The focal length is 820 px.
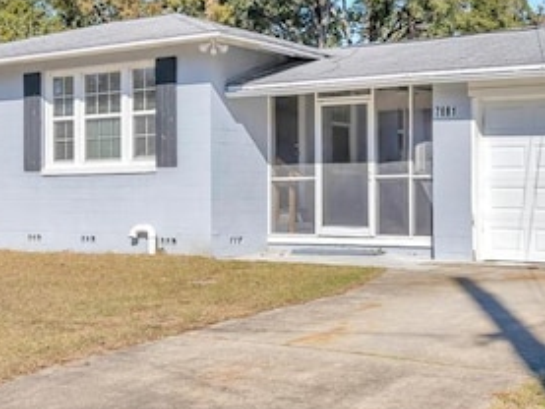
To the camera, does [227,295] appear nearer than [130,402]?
No

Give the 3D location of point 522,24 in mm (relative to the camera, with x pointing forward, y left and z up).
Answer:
(30577, -9339, 6729)

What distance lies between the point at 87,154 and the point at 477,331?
334 inches

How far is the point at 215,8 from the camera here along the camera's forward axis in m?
23.7

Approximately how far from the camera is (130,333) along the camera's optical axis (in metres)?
6.60

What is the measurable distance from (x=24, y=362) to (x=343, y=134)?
306 inches

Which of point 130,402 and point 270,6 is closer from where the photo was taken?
point 130,402

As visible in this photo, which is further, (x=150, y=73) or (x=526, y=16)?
(x=526, y=16)

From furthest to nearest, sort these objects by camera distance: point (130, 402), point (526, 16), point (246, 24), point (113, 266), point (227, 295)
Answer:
point (526, 16), point (246, 24), point (113, 266), point (227, 295), point (130, 402)

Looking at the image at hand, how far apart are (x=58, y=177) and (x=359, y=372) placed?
9377mm

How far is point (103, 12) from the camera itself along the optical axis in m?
25.4

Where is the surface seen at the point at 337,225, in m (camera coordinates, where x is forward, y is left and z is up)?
(12.50, -0.99, -0.31)

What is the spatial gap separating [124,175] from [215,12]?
39.2 ft

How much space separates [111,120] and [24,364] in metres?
8.05

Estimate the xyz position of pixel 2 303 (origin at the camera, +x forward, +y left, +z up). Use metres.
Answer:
(8.13, 2.64, -0.97)

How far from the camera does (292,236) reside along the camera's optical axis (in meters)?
12.9

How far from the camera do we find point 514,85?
10845mm

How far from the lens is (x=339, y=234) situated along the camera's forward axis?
12441mm

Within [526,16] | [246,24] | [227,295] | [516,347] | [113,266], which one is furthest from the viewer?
[526,16]

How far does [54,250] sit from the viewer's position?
13.7 m

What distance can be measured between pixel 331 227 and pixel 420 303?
4718 mm

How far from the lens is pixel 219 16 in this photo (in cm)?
2381

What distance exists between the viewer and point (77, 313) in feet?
24.7
